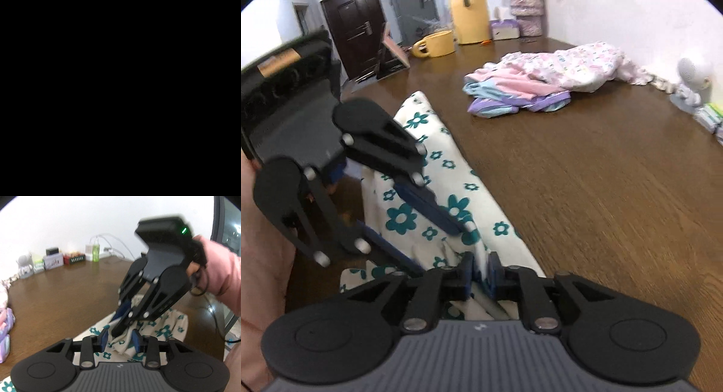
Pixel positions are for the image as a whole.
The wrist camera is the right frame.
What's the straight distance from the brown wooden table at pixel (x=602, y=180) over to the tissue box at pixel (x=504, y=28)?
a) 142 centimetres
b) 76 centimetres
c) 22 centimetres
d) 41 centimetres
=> b) 76 centimetres
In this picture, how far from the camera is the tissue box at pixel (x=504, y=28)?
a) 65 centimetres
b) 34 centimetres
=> a) 65 centimetres
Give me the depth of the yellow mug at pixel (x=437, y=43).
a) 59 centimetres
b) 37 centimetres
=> a) 59 centimetres
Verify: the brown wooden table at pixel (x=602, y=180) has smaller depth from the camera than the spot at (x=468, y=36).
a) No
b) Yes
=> b) Yes
